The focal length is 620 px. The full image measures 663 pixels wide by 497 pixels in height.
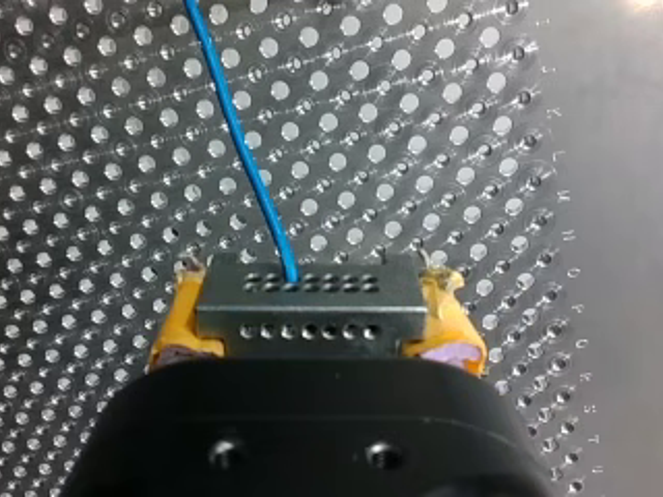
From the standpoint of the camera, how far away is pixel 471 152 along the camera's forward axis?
1.000 feet

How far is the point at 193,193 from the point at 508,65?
0.169 metres

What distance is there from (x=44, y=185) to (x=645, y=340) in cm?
33.1

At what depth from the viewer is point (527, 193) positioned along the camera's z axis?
0.308 meters

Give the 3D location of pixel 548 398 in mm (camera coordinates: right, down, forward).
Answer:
(118, 82, 344)

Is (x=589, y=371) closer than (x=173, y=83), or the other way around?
(x=173, y=83)

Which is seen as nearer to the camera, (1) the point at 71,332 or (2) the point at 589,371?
(2) the point at 589,371

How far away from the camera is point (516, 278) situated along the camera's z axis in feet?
1.061

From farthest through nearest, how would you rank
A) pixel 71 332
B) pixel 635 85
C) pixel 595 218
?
pixel 71 332 → pixel 595 218 → pixel 635 85

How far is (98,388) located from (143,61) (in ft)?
0.663

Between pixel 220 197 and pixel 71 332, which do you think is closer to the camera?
pixel 220 197

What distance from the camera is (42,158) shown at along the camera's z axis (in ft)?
1.099

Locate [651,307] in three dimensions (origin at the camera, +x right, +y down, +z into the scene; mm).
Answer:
(161, 30, 319)

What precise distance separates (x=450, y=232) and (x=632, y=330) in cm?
10.6

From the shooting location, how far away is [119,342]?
0.369 meters

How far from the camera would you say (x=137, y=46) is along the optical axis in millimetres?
308

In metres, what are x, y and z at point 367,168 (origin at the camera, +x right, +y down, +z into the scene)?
(0.018, -0.040, 0.315)

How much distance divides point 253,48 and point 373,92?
6.2cm

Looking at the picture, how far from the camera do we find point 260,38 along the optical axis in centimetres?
30.0

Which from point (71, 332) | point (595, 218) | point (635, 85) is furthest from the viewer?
point (71, 332)

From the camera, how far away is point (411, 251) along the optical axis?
326 mm

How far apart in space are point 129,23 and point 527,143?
0.663ft

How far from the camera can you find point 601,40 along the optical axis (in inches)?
11.06
